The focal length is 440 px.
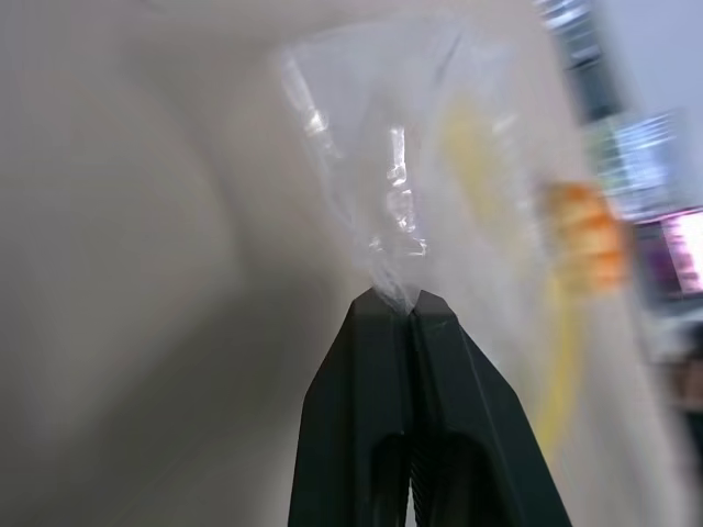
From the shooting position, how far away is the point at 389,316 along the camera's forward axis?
0.077 meters

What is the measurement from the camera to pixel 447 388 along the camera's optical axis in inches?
2.52

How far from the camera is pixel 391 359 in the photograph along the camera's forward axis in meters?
0.069

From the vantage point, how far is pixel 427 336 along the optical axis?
0.072 m

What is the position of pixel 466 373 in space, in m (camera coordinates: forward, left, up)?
(0.066, -0.017, -0.016)

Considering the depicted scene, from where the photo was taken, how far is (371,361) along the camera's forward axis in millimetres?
68

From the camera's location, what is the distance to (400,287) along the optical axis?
88mm

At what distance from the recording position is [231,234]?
3.42 inches

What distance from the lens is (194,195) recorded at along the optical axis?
0.083 metres

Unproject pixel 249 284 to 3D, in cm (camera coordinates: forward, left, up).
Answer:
(8.7, 2.1, -0.3)

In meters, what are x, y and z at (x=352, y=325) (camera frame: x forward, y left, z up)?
(0.075, 0.000, -0.010)

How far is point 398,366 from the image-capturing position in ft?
0.227
